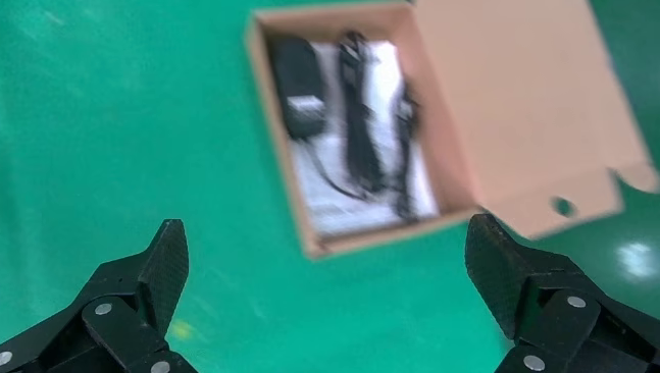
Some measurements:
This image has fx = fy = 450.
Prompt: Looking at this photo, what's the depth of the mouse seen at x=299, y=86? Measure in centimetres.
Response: It's roughly 46.3 centimetres from the lens.

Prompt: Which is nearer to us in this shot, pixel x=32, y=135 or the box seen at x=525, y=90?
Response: Pixel x=32, y=135 is closer.

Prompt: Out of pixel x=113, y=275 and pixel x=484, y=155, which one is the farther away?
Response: Pixel x=484, y=155 is further.

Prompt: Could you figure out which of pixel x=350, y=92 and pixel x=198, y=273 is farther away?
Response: Pixel x=350, y=92, by depth.

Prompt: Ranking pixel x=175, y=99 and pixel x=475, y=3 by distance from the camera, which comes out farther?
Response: Farther: pixel x=475, y=3

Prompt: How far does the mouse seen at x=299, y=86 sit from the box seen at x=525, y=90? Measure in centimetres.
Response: Somewhere around 24.7 centimetres.

